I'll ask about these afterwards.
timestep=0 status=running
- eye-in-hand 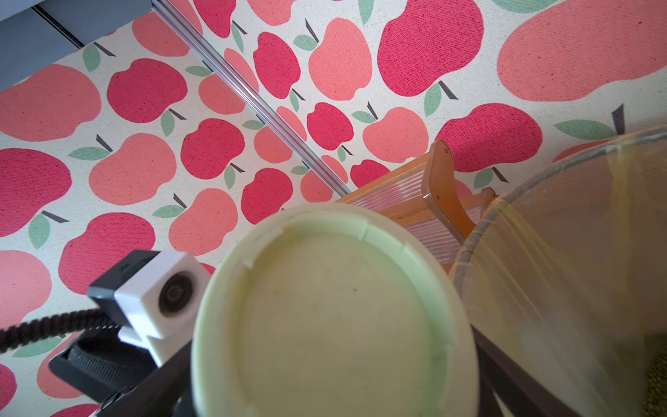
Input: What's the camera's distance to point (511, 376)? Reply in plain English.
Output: Approximately 6.5 centimeters.
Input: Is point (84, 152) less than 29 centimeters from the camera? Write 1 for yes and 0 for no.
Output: 0
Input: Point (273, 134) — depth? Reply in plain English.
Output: Depth: 79.9 centimeters.
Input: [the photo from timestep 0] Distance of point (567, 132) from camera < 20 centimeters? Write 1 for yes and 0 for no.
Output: 0
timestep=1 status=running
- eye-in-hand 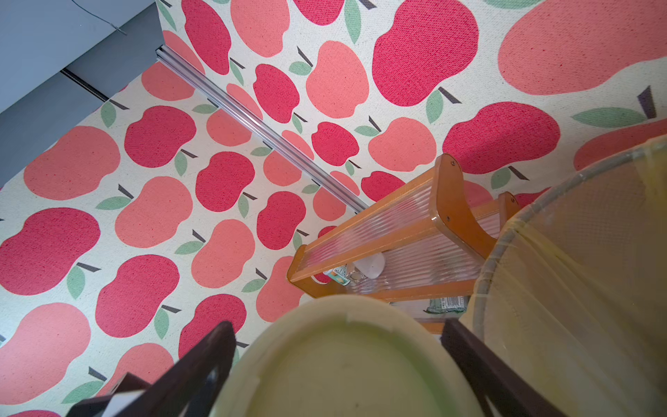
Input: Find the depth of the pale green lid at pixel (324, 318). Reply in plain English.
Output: 7.5 centimeters, roughly.
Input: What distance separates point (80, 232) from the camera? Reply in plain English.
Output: 56.1 centimeters from the camera.
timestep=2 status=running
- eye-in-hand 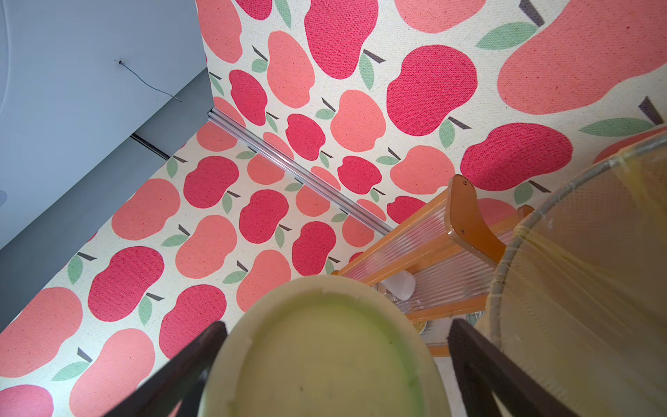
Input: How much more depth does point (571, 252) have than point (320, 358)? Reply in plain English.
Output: Estimated 14.1 centimeters.
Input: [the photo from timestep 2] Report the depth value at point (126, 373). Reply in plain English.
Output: The camera is 59.4 centimeters from point (126, 373).
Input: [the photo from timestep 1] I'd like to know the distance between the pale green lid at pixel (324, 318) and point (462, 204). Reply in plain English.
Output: Straight line: 25.9 centimeters.
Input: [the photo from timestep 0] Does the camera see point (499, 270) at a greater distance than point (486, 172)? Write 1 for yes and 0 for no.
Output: 0
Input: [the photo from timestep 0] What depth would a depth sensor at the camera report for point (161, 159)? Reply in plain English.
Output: About 62.9 centimeters from the camera.
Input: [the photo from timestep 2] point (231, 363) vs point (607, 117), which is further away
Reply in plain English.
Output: Point (607, 117), I'd say.
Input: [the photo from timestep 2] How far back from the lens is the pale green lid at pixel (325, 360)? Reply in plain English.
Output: It's about 8.3 centimeters away.
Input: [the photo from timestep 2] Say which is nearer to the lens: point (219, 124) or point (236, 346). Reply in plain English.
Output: Point (236, 346) is closer to the camera.
